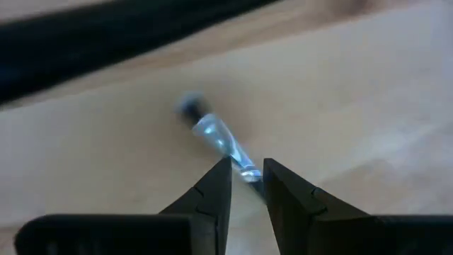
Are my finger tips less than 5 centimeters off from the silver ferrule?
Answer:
Yes
